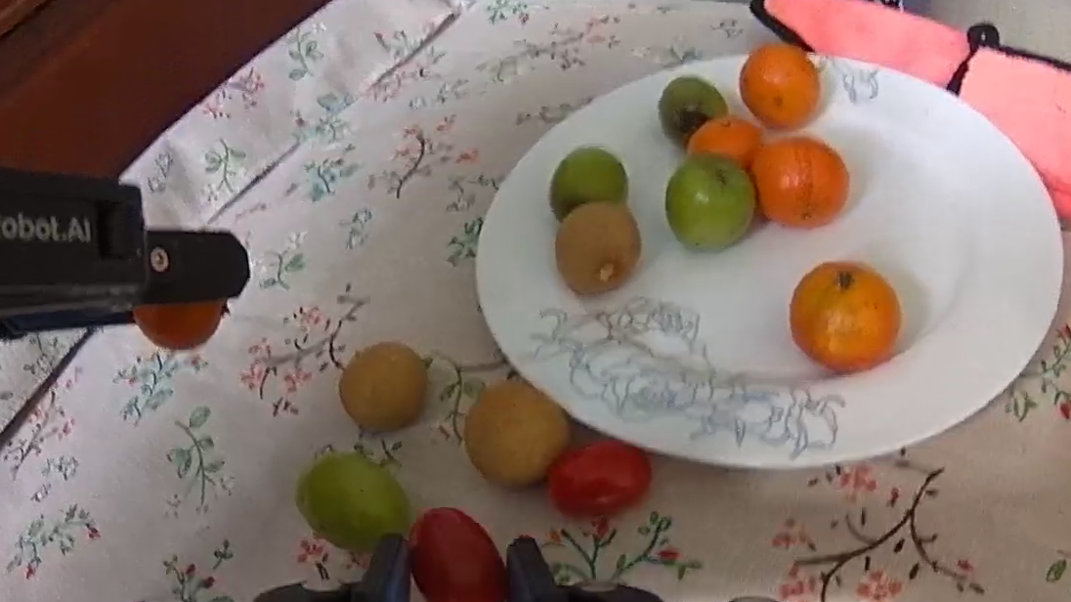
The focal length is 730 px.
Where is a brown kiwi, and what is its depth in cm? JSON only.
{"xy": [596, 238], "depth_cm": 22.2}
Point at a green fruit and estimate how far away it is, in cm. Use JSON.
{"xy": [709, 199], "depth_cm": 21.0}
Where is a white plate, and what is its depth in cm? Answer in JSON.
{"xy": [683, 363], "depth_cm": 20.4}
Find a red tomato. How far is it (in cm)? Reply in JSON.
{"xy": [460, 574], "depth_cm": 13.8}
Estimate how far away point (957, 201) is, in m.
0.199
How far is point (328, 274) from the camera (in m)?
0.292
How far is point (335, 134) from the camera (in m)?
0.381
